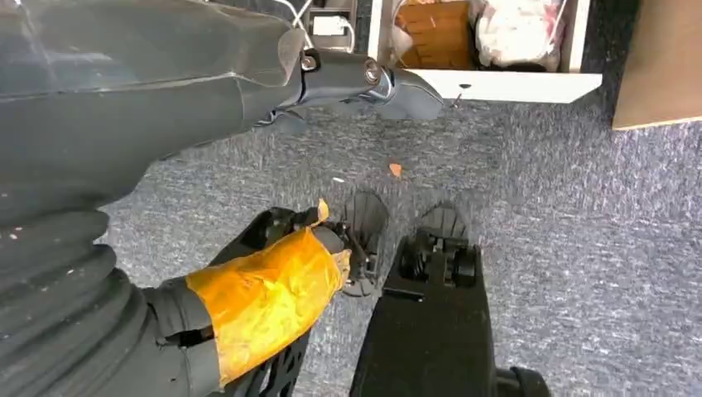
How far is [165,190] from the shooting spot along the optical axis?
954mm

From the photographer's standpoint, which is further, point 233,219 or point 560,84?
point 233,219

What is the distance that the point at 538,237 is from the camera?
730mm

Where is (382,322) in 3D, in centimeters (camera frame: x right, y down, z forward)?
(2.1, 9.9, 28.6)

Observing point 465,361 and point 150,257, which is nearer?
point 465,361

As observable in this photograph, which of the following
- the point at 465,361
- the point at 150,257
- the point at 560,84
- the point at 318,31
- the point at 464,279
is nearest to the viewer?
the point at 465,361

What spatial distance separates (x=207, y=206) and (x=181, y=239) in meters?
0.130

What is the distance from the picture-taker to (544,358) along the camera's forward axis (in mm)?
757

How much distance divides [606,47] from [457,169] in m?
0.352

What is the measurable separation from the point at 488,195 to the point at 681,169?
34.6 centimetres

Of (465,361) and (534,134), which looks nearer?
(465,361)

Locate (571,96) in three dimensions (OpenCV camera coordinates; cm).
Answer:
(38.6, -18.7, 63.1)

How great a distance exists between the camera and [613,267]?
27.64 inches

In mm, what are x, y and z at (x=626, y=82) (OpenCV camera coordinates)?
(489, -214, 635)

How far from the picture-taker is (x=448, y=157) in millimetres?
757

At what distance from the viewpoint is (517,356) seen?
2.534 feet

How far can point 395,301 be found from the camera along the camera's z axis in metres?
0.305

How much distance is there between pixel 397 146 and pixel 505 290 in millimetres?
389

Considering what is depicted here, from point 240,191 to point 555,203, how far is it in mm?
720

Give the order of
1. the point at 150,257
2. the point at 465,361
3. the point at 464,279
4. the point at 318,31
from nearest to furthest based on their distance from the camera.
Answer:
the point at 465,361, the point at 464,279, the point at 318,31, the point at 150,257

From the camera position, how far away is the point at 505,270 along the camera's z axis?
2.478ft

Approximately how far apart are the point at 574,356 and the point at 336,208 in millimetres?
604

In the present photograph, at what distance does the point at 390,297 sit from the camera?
31.0 centimetres
